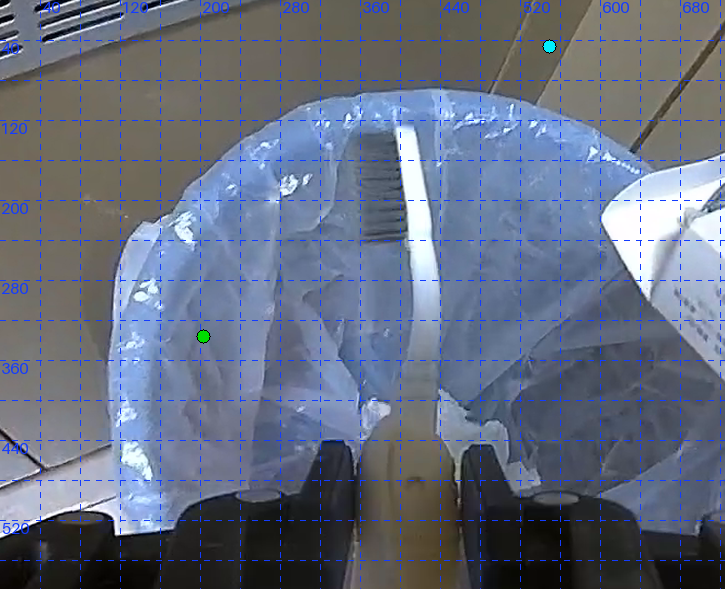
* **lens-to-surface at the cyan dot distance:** 42.5cm.
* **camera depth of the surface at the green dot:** 29.6cm.
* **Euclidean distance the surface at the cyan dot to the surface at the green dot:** 25.5cm.
